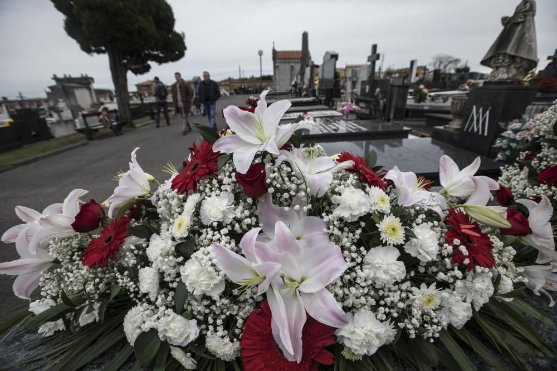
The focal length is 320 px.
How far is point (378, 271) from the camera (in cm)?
60.8
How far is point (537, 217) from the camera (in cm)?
71.4
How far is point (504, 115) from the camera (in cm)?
153.0
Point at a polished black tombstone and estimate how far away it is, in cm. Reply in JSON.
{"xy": [414, 154], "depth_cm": 163.4}
